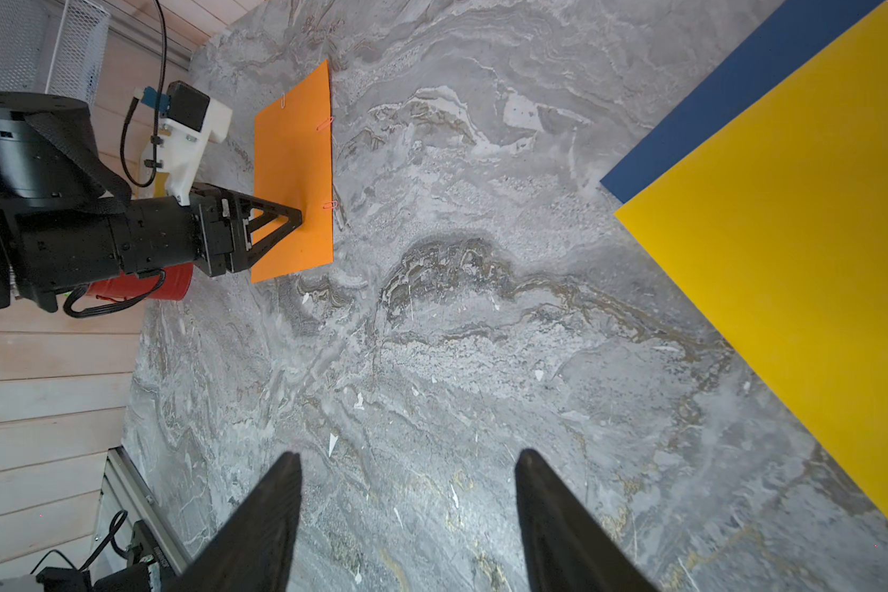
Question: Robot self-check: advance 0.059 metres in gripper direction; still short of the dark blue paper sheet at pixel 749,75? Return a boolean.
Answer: True

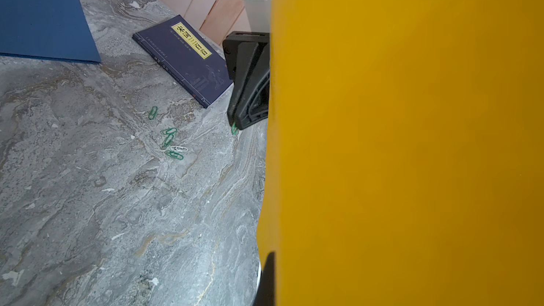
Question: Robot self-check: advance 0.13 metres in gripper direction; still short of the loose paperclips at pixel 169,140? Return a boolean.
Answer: True

